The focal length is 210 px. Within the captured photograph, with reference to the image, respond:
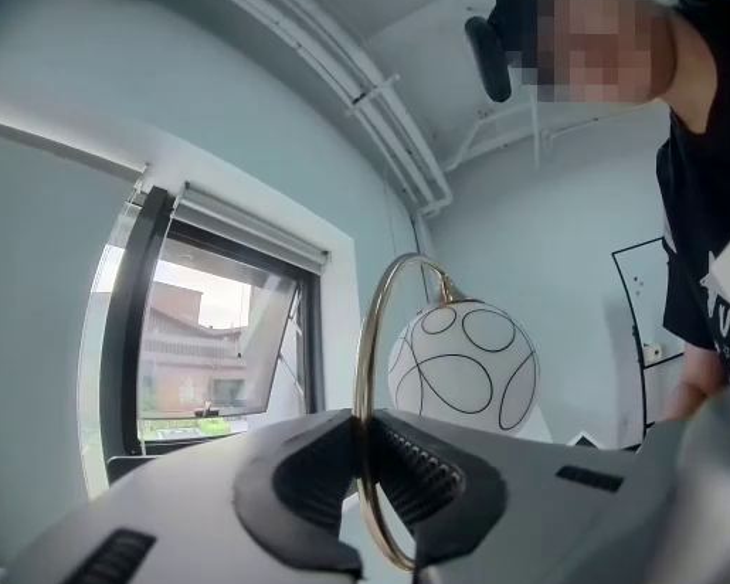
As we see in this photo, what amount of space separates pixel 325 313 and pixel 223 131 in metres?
0.842

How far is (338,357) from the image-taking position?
89.4 centimetres

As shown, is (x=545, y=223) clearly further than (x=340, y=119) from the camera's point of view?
Yes

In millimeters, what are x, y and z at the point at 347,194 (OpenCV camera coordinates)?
(-90, -532, 1119)

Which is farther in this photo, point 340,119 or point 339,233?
point 340,119

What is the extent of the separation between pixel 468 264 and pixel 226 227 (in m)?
1.950

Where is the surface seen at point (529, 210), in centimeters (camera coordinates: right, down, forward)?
(158.0, -80.7, 173.2)

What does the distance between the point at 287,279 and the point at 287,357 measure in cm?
39.4

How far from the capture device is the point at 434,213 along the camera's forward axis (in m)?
2.184

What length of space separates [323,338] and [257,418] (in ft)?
1.957

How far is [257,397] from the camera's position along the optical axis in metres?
0.943

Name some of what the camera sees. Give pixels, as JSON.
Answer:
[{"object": "shade", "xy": [462, 366]}]

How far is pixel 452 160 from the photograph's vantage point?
74.41 inches

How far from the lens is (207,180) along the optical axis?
1.892 feet

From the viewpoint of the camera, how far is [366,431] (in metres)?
0.091

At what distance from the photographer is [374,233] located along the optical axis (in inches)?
49.79

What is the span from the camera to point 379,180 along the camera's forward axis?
1.648m

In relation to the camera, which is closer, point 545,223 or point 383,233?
point 383,233
